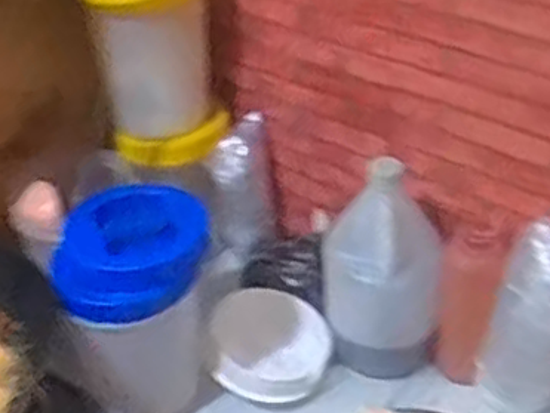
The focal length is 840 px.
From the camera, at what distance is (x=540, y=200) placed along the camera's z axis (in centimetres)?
92.6

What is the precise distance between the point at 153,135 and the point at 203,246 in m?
0.256

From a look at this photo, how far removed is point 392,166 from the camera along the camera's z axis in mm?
950

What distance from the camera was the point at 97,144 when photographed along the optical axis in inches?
44.08

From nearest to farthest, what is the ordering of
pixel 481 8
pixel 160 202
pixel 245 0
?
pixel 481 8 → pixel 160 202 → pixel 245 0

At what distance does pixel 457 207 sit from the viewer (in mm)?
1009

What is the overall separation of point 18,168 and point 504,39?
0.630 metres

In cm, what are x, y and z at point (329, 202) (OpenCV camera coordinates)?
(7.8, -0.6, 118.2)

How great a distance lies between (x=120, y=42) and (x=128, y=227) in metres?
0.262

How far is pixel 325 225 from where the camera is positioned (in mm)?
1189

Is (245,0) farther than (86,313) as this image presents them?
Yes

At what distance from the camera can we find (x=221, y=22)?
1104mm

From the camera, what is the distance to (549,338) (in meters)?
0.910

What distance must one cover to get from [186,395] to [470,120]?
48.1 centimetres

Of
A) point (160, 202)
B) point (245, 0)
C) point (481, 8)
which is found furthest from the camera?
point (245, 0)

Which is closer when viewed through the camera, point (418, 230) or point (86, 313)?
point (86, 313)

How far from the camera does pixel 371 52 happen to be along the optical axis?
3.296 ft

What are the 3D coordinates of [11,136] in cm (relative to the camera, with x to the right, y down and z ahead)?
(-33.5, -8.9, 107.0)

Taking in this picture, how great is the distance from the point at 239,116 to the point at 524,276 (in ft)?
1.571

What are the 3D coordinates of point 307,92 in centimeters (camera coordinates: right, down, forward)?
(4.3, -15.1, 109.7)

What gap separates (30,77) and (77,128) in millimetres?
93

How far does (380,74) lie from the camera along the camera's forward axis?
3.312 feet

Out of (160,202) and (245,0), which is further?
(245,0)
